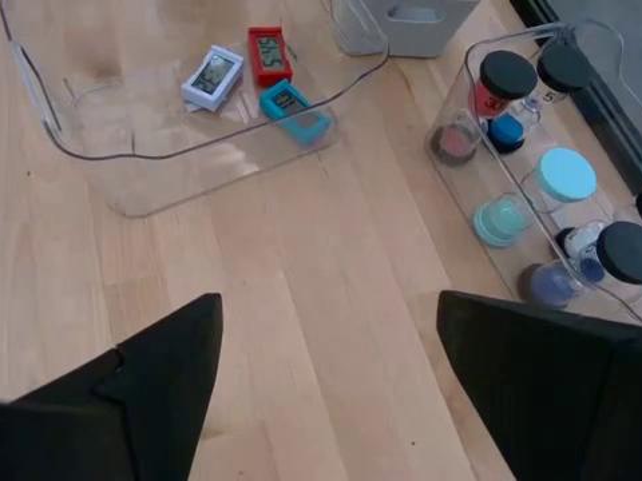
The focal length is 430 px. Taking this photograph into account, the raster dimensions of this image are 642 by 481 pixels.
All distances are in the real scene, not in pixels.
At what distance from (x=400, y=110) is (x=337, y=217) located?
0.147 metres

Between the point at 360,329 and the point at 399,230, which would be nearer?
the point at 360,329

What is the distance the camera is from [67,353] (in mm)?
307

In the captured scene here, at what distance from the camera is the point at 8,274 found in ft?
1.045

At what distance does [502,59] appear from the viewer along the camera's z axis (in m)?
0.360

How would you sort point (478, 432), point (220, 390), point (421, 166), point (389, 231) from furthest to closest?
point (421, 166) > point (389, 231) > point (478, 432) > point (220, 390)

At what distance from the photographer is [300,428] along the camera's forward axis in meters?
0.320

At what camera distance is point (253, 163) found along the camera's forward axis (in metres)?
0.394

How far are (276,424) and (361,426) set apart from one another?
6.5cm

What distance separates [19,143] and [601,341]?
43.3 centimetres

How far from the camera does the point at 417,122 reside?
17.92 inches

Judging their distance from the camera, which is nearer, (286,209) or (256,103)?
(286,209)

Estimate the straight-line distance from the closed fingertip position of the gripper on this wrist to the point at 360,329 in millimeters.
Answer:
256

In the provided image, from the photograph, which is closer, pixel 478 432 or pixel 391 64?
pixel 478 432

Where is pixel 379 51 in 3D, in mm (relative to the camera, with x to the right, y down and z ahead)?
(62, -204, 471)

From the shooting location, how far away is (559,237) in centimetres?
42.9

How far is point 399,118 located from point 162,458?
42.9 centimetres

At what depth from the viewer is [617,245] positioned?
12.27 inches

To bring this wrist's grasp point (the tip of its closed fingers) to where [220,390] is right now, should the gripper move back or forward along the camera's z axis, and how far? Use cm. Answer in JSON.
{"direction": "forward", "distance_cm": 20.9}

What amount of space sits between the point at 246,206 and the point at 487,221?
8.54 inches

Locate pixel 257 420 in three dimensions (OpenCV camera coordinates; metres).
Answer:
(-0.047, 0.132, 0.316)

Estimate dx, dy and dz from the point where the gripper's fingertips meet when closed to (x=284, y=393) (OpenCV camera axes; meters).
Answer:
(-0.032, 0.097, 0.217)

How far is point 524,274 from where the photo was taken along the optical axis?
15.88 inches

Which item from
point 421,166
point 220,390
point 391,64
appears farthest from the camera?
point 391,64

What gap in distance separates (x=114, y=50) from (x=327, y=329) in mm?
339

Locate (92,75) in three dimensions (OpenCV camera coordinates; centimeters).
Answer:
(-21.7, -15.8, 40.0)

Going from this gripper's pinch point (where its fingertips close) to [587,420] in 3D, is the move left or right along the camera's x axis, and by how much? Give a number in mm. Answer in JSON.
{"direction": "right", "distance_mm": 34}
